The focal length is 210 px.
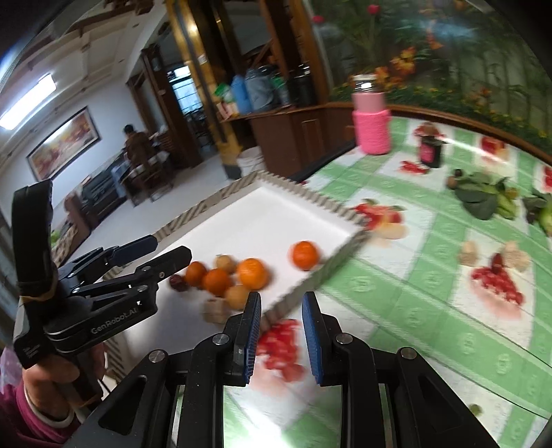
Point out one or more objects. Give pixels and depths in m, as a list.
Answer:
- pale wood-like chunk (214, 310): 0.198 m
- green checked tablecloth (407, 286): 0.192 m
- pink-sleeved bottle (373, 121): 0.358 m

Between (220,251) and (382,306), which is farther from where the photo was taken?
(220,251)

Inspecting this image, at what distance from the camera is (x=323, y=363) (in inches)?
2.74

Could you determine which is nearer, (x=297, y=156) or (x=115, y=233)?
(x=297, y=156)

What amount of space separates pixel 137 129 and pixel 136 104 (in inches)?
23.19

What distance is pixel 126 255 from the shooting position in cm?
17.4

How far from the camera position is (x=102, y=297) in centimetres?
9.5

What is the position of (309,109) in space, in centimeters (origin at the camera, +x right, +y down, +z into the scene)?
(20.9, -89.4, 118.0)

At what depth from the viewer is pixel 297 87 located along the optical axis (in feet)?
3.718

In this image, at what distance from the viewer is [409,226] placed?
0.810 feet

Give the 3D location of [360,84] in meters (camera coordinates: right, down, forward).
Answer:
(0.172, -0.334, 0.325)

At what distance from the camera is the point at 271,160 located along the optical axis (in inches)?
65.61

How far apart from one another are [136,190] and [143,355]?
12.649 ft

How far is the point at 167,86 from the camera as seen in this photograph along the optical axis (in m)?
2.397

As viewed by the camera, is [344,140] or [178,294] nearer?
[178,294]

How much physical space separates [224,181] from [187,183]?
807mm

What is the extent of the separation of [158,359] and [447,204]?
0.383m

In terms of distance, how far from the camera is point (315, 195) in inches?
11.08
